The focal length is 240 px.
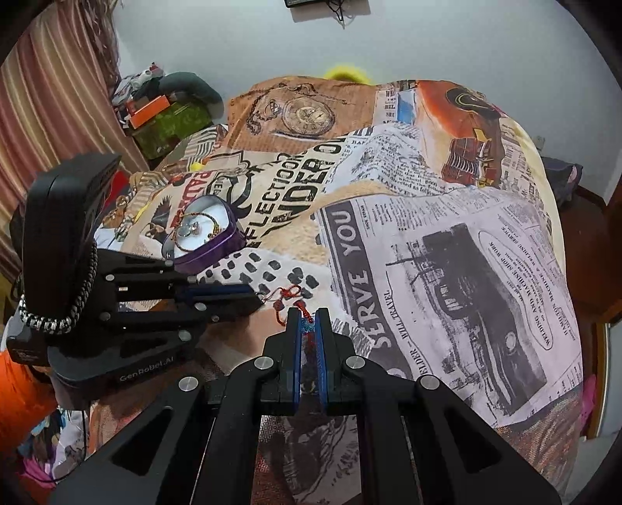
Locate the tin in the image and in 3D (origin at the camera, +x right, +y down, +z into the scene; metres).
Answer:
(218,248), at (-0.089, -0.009, 0.243)

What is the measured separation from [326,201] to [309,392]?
0.562 feet

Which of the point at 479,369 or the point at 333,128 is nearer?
the point at 479,369

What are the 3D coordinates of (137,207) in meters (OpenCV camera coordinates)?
(-0.631, -0.189, 0.747)

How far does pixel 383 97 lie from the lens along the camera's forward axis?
1.808ft

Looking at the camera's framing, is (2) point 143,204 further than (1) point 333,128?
Yes

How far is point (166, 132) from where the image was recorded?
123.0 cm

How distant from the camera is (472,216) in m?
0.200

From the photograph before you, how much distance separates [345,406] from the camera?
0.217 ft

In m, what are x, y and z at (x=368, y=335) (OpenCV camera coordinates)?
(0.044, 0.052, 0.150)

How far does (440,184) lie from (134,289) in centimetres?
32.7

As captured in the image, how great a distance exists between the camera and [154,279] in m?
0.148

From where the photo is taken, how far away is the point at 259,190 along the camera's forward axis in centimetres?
30.7

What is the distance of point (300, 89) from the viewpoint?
53.3 centimetres

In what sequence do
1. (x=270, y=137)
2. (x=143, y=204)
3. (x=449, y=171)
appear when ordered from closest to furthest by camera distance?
(x=449, y=171), (x=270, y=137), (x=143, y=204)

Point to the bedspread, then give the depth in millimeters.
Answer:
(447,217), 206 millimeters

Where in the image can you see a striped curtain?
[58, 97]

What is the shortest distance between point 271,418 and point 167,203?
14.27 inches

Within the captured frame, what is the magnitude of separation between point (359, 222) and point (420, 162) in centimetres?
18.3

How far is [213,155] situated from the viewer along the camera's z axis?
0.519m
